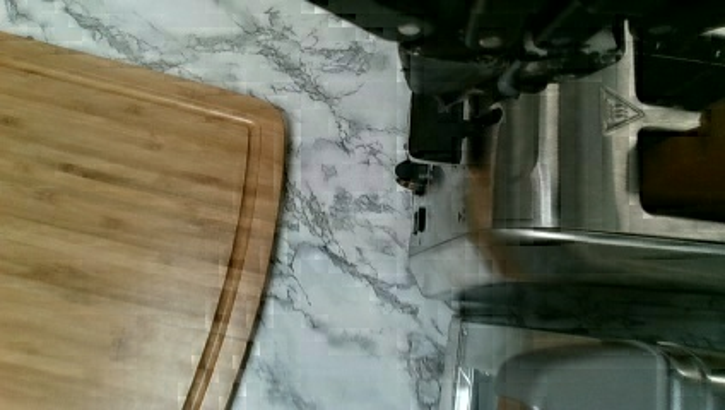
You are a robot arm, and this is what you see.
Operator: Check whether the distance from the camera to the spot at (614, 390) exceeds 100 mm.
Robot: yes
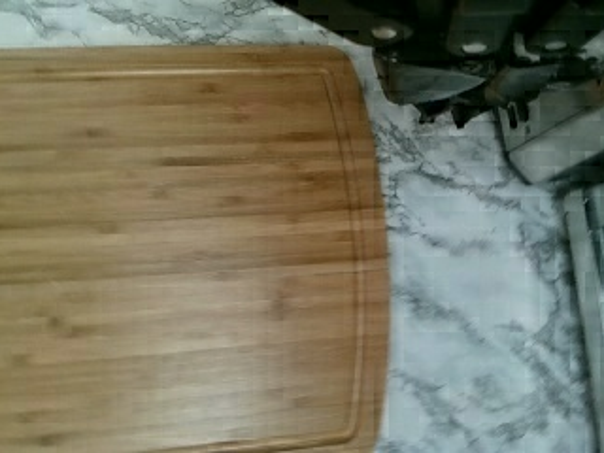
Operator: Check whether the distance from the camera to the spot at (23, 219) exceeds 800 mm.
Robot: no
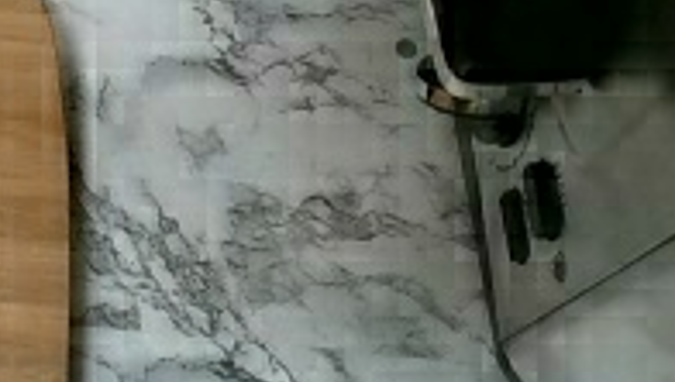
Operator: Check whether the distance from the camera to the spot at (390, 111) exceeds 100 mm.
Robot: yes
